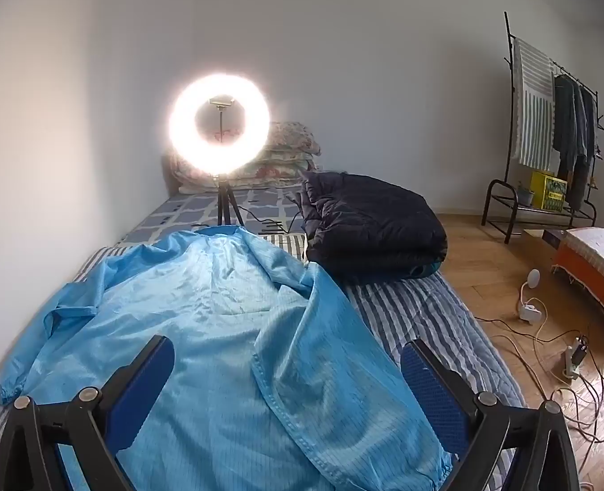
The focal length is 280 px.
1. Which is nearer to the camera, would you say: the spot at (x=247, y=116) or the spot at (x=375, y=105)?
spot at (x=247, y=116)
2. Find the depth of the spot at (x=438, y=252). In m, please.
0.51
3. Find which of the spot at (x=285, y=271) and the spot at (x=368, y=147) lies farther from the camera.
spot at (x=368, y=147)
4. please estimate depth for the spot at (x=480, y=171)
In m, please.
1.87
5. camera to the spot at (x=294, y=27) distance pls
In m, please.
1.32
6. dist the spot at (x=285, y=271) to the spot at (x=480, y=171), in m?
2.11
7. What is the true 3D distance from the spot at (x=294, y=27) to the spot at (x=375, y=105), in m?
0.74
